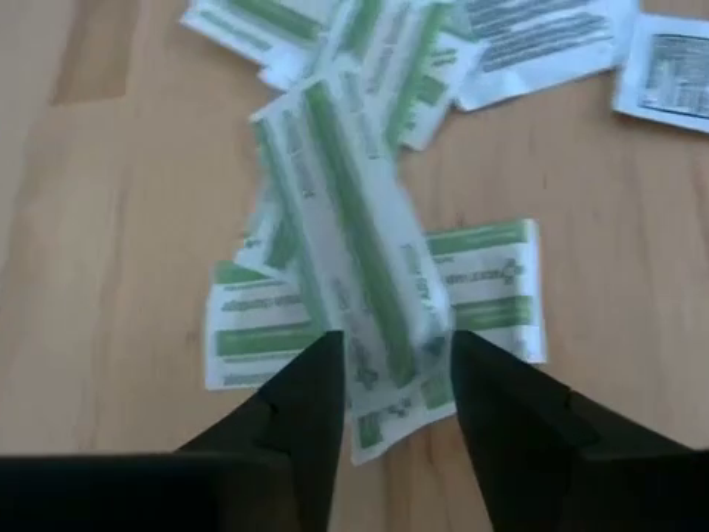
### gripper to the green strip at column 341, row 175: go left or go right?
Left.

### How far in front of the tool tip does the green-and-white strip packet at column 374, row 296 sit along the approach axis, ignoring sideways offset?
0.6 in.

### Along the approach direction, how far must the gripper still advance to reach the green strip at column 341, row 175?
1.4 in.

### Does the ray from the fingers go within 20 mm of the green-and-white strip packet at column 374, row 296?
Yep.

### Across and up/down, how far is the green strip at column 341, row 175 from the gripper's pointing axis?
Left: 0.6 in, then up: 1.3 in.

